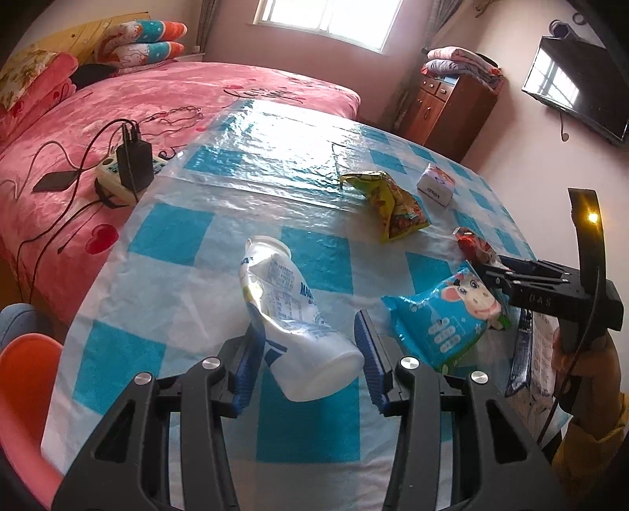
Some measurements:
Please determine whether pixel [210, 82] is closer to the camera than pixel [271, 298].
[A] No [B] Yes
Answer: [A]
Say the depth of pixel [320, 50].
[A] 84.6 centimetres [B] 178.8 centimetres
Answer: [B]
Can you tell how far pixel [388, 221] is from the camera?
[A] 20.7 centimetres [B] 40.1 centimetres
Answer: [A]
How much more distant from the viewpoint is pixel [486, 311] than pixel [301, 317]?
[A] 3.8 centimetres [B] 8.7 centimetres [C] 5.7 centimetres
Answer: [A]
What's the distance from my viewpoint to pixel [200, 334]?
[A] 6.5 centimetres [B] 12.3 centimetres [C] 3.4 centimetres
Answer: [B]
